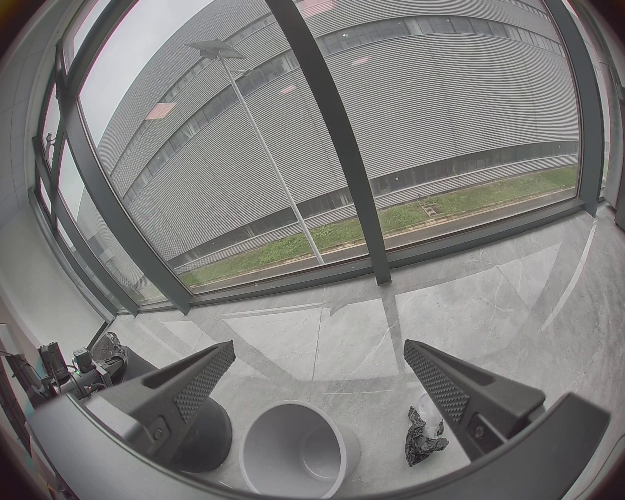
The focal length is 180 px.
What's the depth of the point at [238, 171] in this frame?
The point at [238, 171] sits about 686 mm away.
I need to know: is the point at [369, 374] over 1000 mm from the camera?
no
which one is more distant the point at [319, 90] or the point at [292, 217]
The point at [292, 217] sits farther back.
What depth would a depth sensor at the camera report for the point at [235, 290]?
It's roughly 1067 mm from the lens.
Taking 400 mm as the threshold, is the point at [419, 261] beyond it from the camera?
yes
The point at [345, 227] and the point at [238, 171]: distance?
That's roughly 511 mm.
Looking at this photo, what's the depth of the point at [345, 227]?
Roughly 773 mm from the viewpoint.
